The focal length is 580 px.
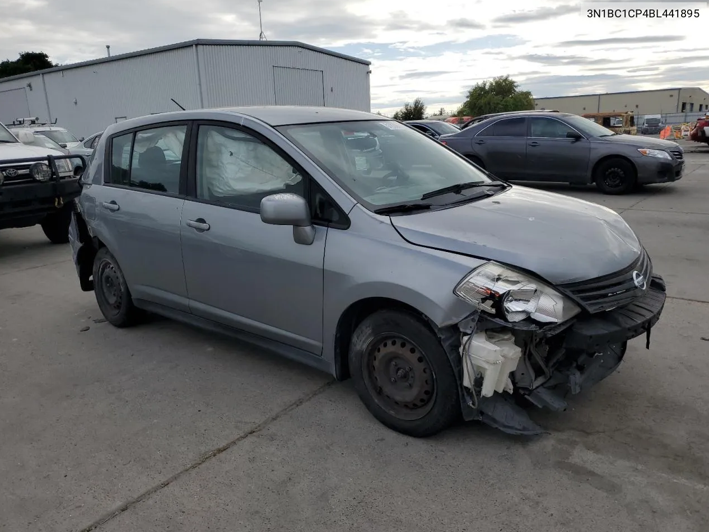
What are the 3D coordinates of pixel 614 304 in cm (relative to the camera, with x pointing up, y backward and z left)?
(-19, -284, -128)

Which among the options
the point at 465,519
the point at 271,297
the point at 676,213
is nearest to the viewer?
the point at 465,519

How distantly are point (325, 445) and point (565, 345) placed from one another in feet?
4.41

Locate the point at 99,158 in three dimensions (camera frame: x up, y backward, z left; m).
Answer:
(0.91, -4.88, 2.15)

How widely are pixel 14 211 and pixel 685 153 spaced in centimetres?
2066

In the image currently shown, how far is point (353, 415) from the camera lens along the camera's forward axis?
134 inches

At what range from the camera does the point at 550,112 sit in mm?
12044

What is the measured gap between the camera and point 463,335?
2771mm

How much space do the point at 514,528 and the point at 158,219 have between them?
3.08 metres

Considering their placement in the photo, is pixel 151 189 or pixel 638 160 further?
pixel 638 160

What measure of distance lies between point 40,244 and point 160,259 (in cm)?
584

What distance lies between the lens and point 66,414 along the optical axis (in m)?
3.55

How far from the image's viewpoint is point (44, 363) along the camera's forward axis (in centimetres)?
435

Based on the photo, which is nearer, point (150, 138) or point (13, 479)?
point (13, 479)

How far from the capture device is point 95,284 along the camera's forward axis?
507 centimetres

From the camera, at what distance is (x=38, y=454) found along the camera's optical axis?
312 cm

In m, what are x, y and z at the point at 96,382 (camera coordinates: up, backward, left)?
(-0.80, -3.98, 1.78)

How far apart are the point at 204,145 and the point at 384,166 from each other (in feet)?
4.14

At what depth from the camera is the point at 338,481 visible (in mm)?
2796

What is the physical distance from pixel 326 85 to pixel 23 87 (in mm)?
18690

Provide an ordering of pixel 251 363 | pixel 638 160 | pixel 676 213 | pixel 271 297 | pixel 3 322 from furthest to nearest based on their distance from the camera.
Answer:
pixel 638 160
pixel 676 213
pixel 3 322
pixel 251 363
pixel 271 297

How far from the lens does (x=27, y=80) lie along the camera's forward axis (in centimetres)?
3336

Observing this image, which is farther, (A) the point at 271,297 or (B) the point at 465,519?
(A) the point at 271,297
